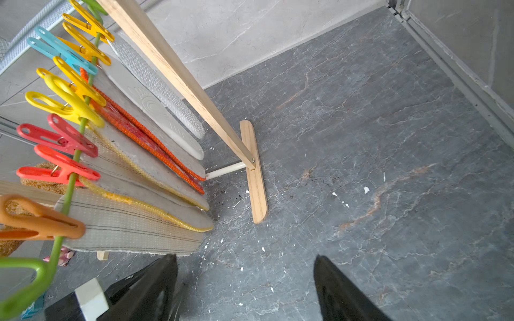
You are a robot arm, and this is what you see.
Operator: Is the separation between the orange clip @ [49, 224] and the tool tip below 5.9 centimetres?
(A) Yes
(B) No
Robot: B
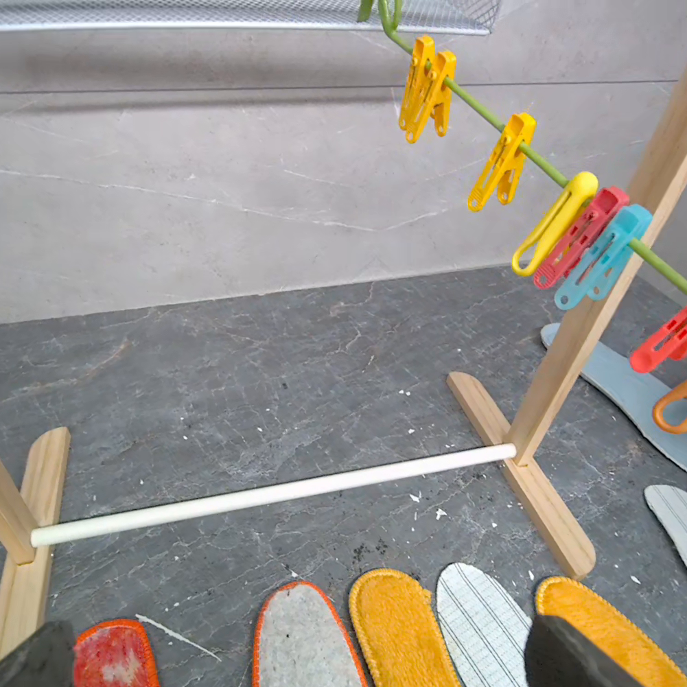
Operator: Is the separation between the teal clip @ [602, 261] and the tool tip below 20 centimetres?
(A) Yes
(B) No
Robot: B
